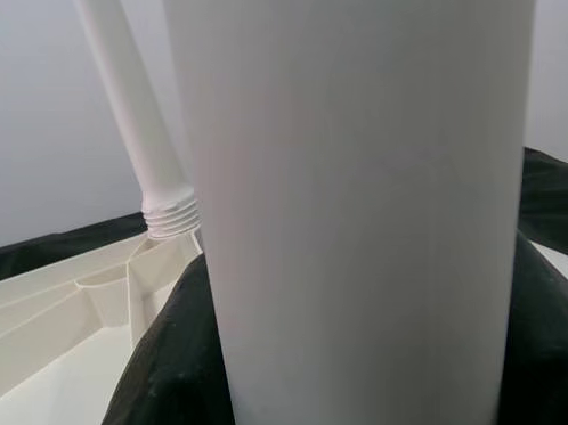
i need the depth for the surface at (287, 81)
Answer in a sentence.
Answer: The depth of the surface at (287, 81) is 5.5 cm.
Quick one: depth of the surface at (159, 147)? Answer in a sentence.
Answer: The depth of the surface at (159, 147) is 34.0 cm.
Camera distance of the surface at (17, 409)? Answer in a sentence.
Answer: The z-distance from the camera to the surface at (17, 409) is 25.0 cm.
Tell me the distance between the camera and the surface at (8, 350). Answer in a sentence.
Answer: The range from the camera to the surface at (8, 350) is 27.6 cm.
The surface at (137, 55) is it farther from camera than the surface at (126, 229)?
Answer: No
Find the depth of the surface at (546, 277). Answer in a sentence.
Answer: The depth of the surface at (546, 277) is 6.5 cm.
